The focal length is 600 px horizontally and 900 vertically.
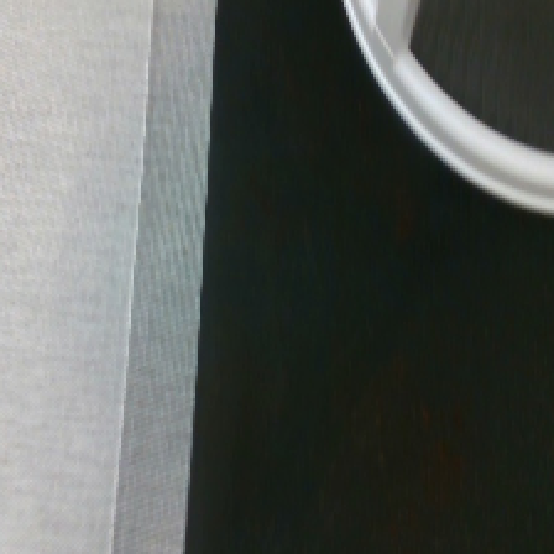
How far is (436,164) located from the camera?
38.2 cm

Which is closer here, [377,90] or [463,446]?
[463,446]

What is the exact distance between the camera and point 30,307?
0.373m

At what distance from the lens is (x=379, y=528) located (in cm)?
35.0

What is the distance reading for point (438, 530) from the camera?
349 millimetres

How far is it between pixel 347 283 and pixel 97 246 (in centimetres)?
15.5

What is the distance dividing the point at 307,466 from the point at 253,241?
9.7 centimetres

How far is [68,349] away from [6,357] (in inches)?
1.44

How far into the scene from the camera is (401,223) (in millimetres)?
377

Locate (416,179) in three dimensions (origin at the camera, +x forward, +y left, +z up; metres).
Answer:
(0.381, -0.082, 0.041)

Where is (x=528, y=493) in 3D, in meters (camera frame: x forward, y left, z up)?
(0.352, -0.139, -0.083)

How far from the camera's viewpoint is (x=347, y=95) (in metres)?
0.390

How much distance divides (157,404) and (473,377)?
189 mm

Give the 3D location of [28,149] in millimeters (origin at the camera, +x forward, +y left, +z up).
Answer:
(389, 163, 54)

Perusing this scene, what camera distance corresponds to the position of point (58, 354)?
369 millimetres

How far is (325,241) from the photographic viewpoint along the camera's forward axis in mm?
376

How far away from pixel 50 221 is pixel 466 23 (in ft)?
0.879

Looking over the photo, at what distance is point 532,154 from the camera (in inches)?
14.08

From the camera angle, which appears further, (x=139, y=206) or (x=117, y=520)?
(x=139, y=206)

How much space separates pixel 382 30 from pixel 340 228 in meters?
0.082

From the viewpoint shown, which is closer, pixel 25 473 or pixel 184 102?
pixel 25 473
